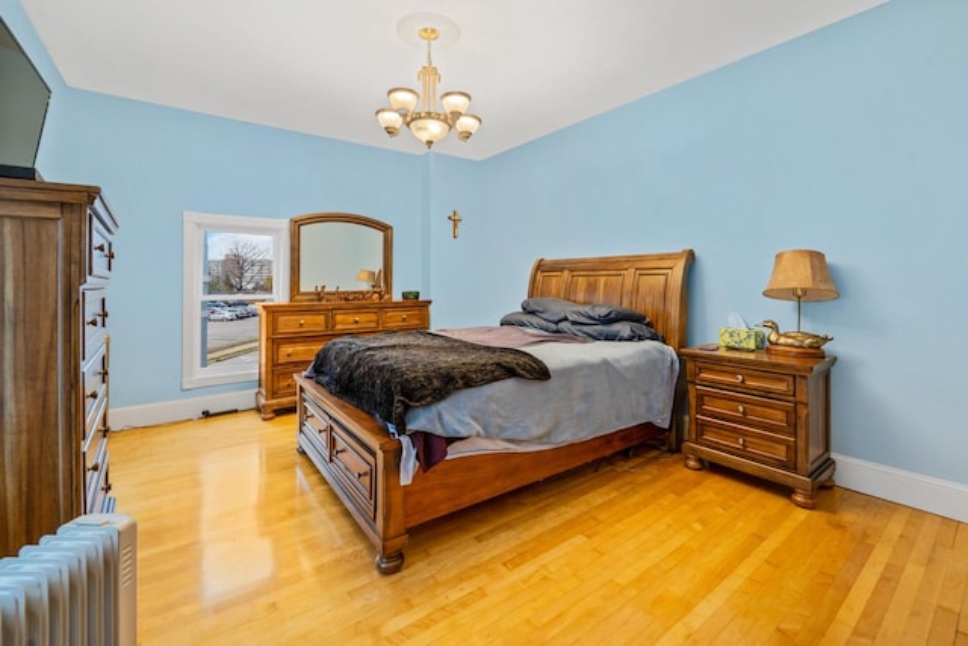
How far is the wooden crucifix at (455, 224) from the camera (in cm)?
512.1
